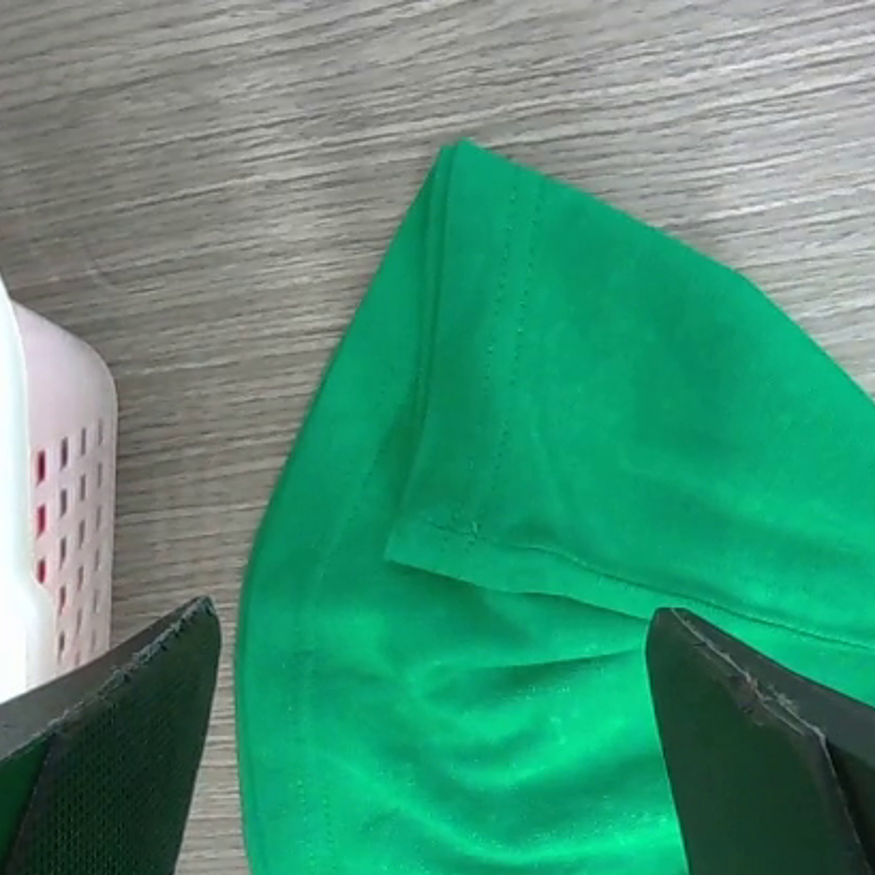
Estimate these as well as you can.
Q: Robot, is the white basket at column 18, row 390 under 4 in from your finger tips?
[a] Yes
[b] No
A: [a]
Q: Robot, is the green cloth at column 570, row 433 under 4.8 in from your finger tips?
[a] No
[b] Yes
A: [b]
